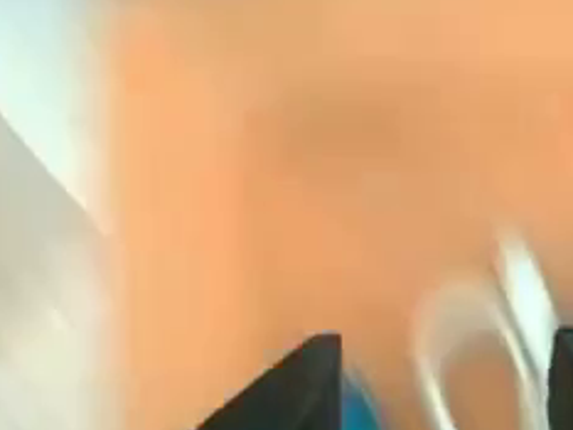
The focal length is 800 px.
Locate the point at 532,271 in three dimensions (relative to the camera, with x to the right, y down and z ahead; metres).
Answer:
(0.060, 0.014, 0.187)

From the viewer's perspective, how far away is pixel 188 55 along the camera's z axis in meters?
0.219

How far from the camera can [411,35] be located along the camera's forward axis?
8.15 inches

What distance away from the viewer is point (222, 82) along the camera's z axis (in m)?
0.215

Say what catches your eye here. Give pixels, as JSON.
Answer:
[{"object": "white cable", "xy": [522, 396]}]

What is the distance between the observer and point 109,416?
0.664ft

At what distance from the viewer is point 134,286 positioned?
208mm

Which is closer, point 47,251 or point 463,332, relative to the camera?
point 463,332

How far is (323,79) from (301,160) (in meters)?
0.023

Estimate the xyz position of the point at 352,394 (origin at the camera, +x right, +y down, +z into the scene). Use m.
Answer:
(0.016, 0.043, 0.190)

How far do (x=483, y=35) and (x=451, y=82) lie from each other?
15 mm

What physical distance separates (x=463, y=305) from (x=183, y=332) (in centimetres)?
7.0

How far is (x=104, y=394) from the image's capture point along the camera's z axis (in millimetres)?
204

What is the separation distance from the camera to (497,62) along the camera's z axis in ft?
0.657

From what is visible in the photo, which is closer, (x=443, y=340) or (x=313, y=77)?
(x=443, y=340)

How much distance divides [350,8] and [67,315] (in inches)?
4.29

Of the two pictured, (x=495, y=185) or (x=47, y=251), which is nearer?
(x=495, y=185)

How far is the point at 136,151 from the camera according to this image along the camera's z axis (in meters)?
0.216
